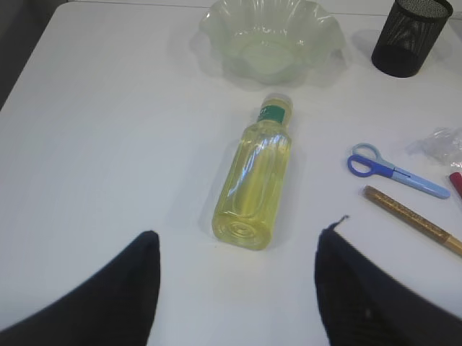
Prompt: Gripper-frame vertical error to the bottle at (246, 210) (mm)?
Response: down 95 millimetres

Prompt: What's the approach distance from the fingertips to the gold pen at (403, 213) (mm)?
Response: 256 millimetres

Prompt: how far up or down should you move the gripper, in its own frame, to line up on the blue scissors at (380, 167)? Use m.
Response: down 0.096 metres

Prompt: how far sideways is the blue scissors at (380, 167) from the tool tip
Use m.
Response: right 0.183 metres

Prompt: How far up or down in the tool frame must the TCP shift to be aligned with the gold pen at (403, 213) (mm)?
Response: down 127 millimetres

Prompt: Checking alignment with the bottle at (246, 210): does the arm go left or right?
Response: right

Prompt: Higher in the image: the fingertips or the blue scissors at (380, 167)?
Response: the blue scissors at (380, 167)

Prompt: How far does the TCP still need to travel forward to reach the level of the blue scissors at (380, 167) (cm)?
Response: 31.5 centimetres

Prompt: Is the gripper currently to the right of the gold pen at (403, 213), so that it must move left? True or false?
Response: false

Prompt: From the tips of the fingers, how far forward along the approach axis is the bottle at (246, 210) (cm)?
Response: 20.2 centimetres

